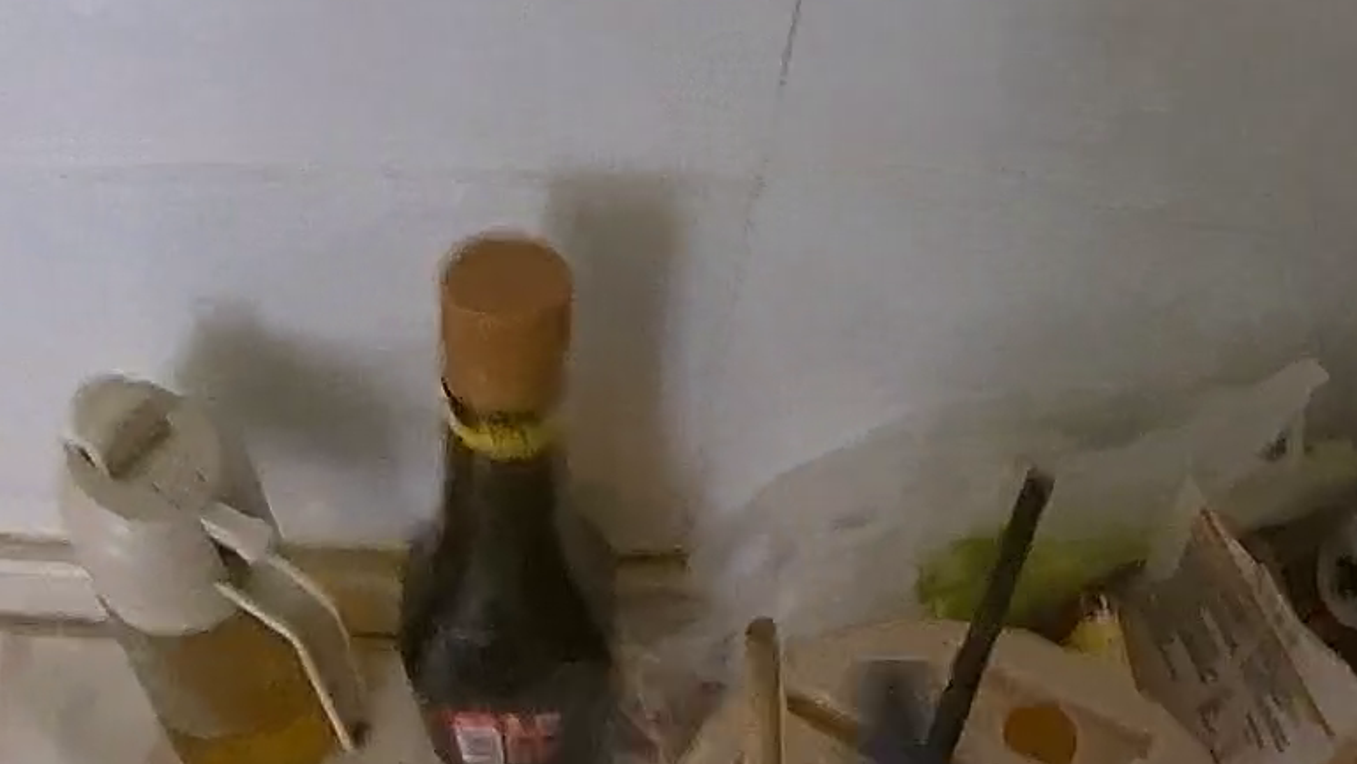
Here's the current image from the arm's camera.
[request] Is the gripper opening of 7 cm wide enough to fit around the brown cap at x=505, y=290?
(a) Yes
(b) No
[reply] (a) Yes
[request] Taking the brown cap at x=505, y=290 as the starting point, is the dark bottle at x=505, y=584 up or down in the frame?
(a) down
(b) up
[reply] (a) down
